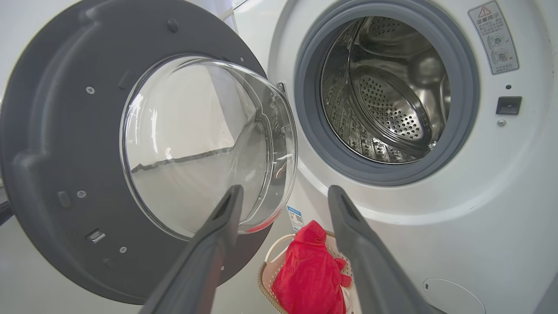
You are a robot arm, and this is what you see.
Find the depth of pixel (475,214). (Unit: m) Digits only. 0.300
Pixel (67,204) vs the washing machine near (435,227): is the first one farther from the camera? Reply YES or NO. NO
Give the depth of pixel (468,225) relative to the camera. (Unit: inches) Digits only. 12.3
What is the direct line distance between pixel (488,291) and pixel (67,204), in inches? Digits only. 22.8
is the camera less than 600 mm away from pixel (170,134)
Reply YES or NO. YES
